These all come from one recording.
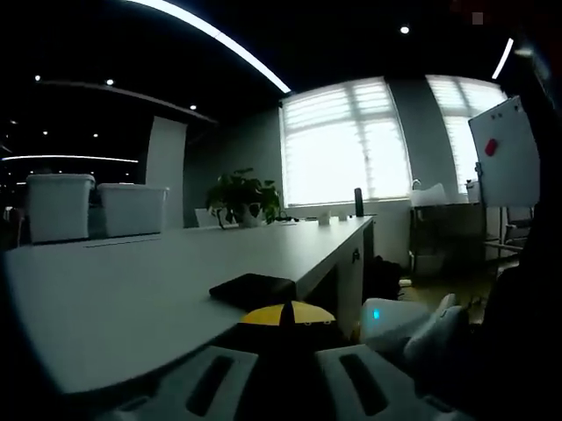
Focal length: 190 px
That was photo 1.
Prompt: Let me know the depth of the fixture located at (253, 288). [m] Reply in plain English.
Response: About 0.13 meters from the camera.

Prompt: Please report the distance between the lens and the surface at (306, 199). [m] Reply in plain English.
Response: Somewhere near 2.51 meters.

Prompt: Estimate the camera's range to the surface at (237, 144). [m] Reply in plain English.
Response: Somewhere near 3.07 meters.

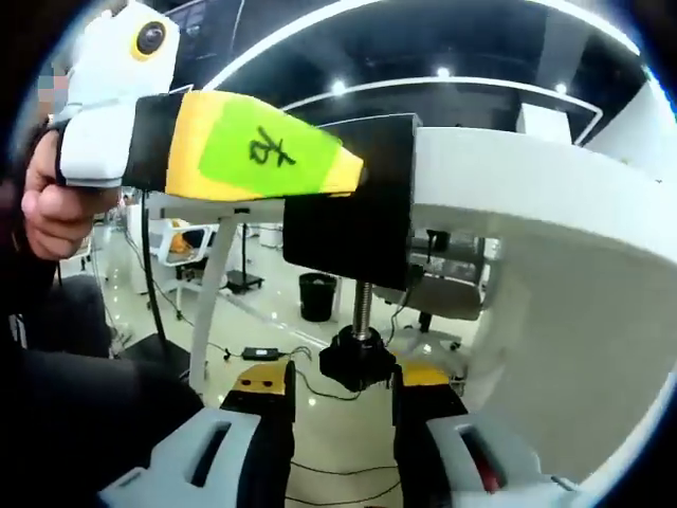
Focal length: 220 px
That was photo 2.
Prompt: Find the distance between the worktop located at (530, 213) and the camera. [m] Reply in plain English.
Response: 0.04 meters, roughly.

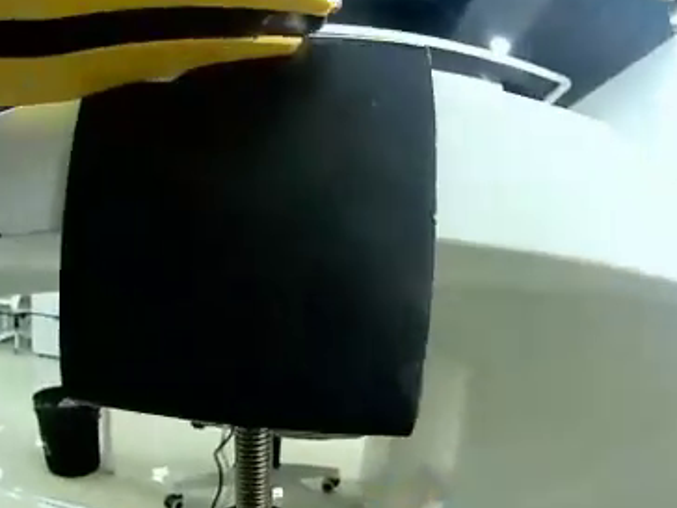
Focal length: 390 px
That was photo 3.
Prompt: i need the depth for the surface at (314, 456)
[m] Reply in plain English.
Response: Roughly 1.37 meters.

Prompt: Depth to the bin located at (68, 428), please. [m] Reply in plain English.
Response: 0.99 meters from the camera.

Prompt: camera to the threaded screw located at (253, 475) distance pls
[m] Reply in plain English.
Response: It's about 0.07 meters away.

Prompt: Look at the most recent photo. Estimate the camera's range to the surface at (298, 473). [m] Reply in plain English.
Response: 1.19 meters from the camera.

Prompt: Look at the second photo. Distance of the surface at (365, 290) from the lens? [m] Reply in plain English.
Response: The depth is 0.10 meters.

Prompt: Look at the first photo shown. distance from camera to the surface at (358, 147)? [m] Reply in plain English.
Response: Roughly 2.14 meters.

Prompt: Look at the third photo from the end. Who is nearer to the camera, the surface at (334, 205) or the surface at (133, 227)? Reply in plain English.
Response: The surface at (133, 227), I think.

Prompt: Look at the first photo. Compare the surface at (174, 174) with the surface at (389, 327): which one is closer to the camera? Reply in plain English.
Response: The surface at (389, 327).

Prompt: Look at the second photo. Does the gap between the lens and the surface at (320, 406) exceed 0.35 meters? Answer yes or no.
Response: yes

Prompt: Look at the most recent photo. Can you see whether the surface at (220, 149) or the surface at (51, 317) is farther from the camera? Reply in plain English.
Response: My answer is the surface at (51, 317).

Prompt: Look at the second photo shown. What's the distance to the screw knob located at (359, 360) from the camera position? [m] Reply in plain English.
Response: Roughly 0.10 meters.

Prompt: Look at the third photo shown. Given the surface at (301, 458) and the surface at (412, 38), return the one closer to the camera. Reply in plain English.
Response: The closer one is the surface at (301, 458).

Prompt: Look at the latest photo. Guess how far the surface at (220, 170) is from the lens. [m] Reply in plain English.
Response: Maybe 0.05 meters.

